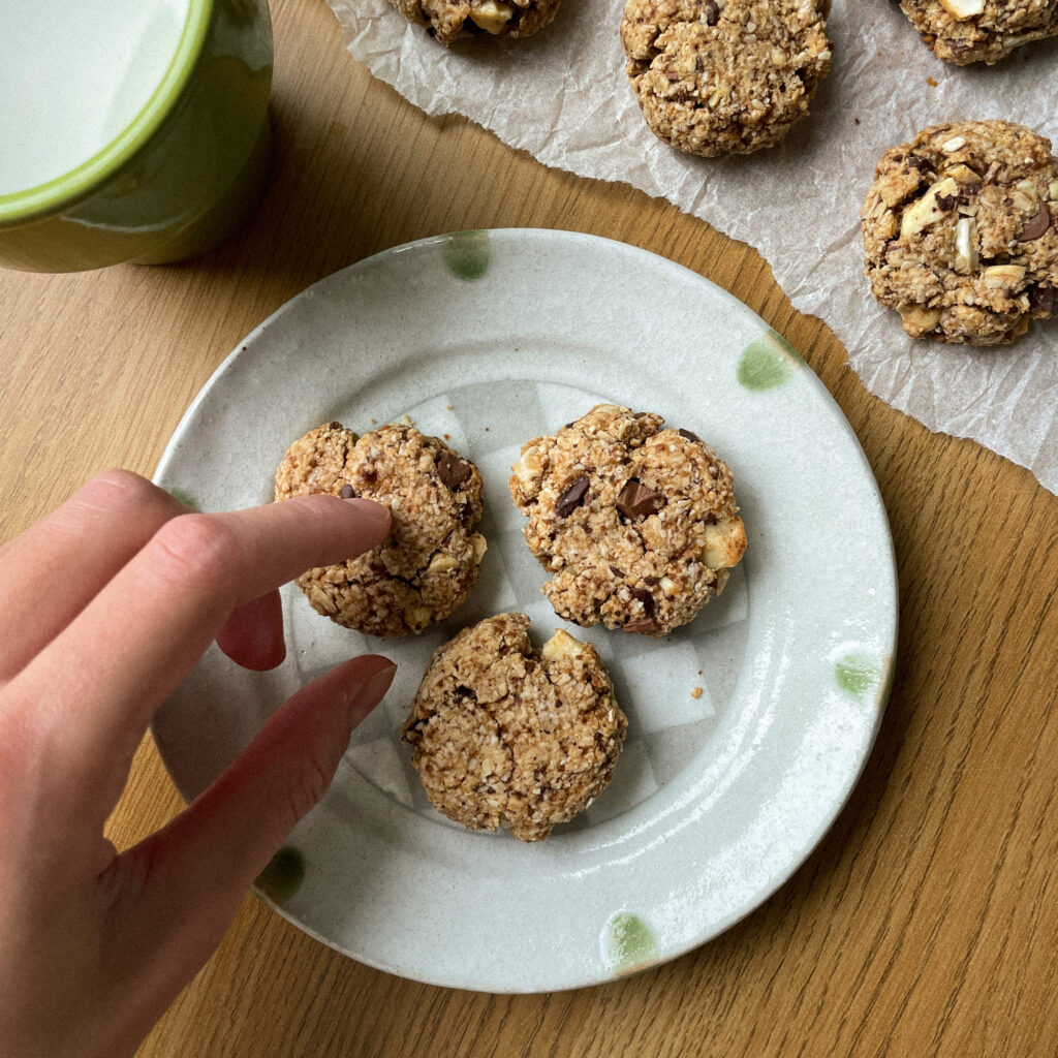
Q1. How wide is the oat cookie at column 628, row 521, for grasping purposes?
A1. 5.5 cm

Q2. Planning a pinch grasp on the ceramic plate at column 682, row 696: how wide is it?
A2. 18.6 cm

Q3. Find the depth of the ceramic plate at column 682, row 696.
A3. 35.8 cm

